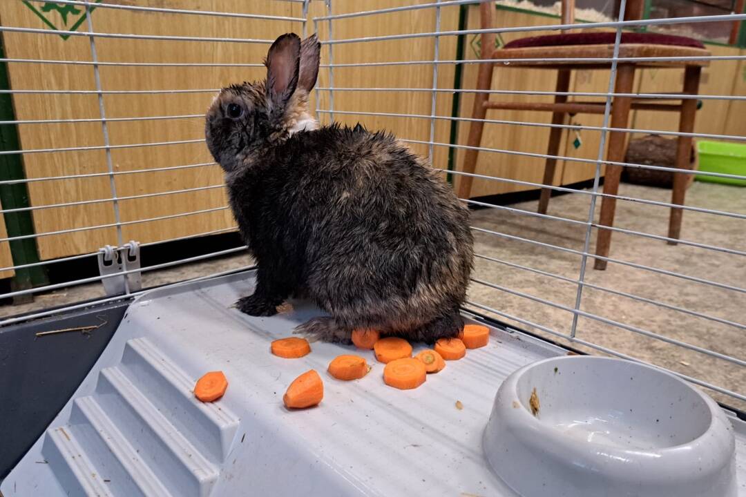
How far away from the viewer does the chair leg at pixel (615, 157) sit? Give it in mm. approx. 1324 millimetres
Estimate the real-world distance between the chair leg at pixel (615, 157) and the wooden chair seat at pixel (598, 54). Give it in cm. approx. 19.7 centimetres
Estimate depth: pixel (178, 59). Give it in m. approx. 1.230 metres
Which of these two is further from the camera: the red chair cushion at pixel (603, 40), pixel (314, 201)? the red chair cushion at pixel (603, 40)
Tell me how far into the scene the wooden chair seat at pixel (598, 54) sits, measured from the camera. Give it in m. approx. 1.237 metres
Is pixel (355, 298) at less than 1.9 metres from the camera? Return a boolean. true
